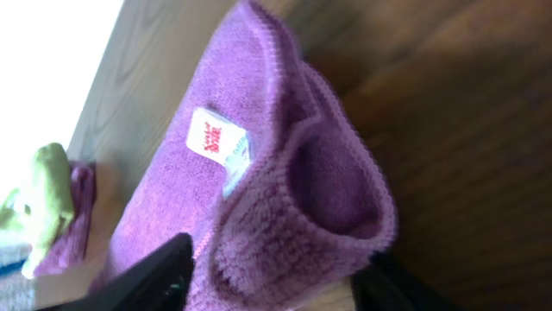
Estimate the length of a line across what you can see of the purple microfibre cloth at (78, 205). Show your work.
Physical span ≈ 15.4 cm
Edges: (56, 273), (92, 163)
Span in pixels = √((92 − 56)² + (273 − 163)²) = 116 px
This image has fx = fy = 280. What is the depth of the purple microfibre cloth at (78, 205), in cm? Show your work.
Depth = focal length × physical span / span in pixels = 280 × 15.4 / 116 = 37.2 cm
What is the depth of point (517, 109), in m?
0.070
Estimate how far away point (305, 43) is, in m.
0.124
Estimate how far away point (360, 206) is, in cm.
8.4
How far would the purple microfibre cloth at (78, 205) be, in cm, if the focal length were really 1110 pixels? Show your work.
Depth = focal length × physical span / span in pixels = 1110 × 15.4 / 116 = 147.4 cm
